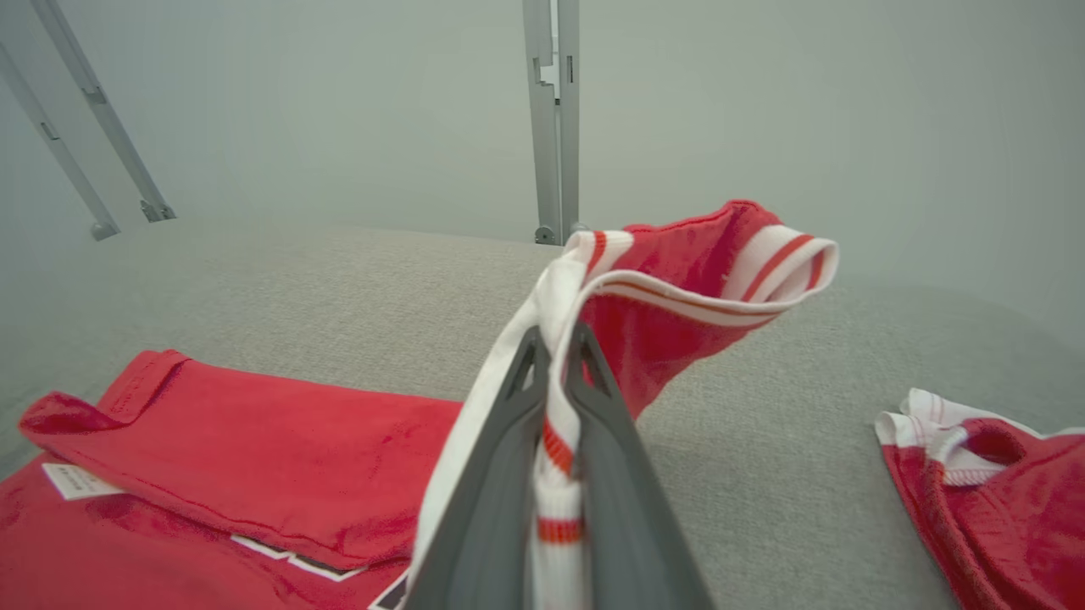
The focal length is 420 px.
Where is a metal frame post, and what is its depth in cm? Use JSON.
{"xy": [551, 119], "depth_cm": 65.2}
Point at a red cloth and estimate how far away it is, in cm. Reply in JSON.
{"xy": [255, 458], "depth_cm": 22.5}
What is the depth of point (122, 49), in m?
0.786
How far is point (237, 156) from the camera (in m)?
0.864
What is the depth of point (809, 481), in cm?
20.3
